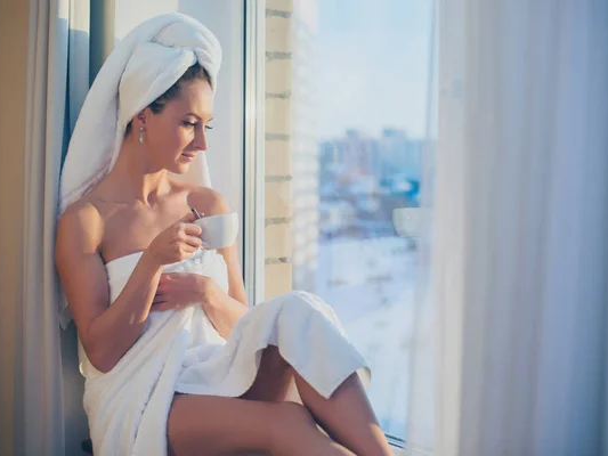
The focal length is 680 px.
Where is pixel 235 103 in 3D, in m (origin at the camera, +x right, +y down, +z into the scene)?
(-0.23, -0.42, 2.27)

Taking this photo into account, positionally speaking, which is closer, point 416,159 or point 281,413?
point 281,413

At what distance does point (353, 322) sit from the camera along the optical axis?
2025 mm

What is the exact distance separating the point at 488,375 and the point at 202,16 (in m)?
1.45

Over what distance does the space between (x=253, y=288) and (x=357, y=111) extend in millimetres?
748

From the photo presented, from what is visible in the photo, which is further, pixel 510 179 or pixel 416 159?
pixel 416 159

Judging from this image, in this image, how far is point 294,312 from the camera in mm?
1318

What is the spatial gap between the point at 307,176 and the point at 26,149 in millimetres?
829

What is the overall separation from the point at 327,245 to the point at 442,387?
0.74 m

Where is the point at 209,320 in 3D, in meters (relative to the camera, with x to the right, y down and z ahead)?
(-0.22, 0.22, 1.60)

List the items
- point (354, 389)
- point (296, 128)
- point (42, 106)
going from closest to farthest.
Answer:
1. point (354, 389)
2. point (42, 106)
3. point (296, 128)

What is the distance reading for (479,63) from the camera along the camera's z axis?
52.6 inches

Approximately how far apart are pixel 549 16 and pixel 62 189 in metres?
1.14

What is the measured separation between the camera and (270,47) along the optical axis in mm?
2280

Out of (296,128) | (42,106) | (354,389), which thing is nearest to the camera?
(354,389)

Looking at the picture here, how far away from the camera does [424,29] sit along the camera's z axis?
176 cm

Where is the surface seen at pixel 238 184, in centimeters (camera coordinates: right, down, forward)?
(-22, -15, 228)

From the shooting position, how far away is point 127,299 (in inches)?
56.3

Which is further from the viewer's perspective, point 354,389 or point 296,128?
point 296,128

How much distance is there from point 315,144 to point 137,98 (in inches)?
26.4

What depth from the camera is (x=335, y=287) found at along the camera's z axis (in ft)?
6.73

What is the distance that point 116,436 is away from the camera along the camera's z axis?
4.61 feet

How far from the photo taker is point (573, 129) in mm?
1259
